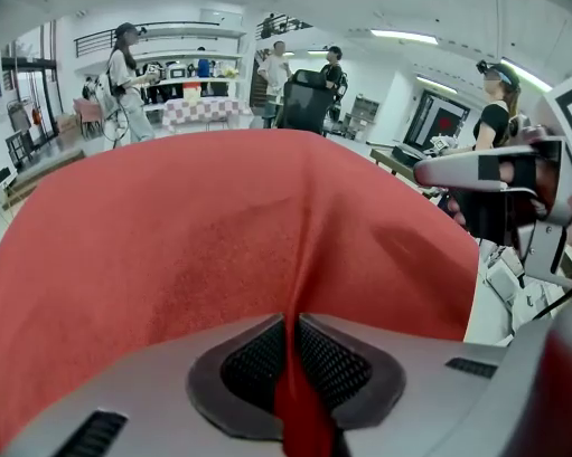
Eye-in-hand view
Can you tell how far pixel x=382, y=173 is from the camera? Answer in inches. About 13.7 in.
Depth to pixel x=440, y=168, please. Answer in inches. About 4.2 in.
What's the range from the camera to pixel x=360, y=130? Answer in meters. About 4.254 m.
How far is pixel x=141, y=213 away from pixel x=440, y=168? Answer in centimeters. About 29.7 cm.
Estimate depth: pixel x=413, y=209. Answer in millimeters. About 253 mm.
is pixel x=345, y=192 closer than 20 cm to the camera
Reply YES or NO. NO.
